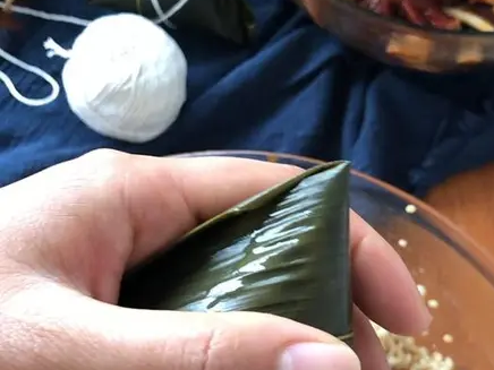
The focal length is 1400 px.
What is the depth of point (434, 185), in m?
0.642
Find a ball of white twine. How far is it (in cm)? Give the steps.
Location: (125, 78)
Endpoints: (87, 26), (163, 131)
Size in pixels = sqrt((163 - 87)^2 + (131 - 26)^2) = 130 px
Real size: about 5.9 cm
Depth = focal length * real size / size in pixels = 1400 * 5.9 / 130 = 63.5 cm
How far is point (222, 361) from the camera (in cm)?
42.7
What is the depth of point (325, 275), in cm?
46.5
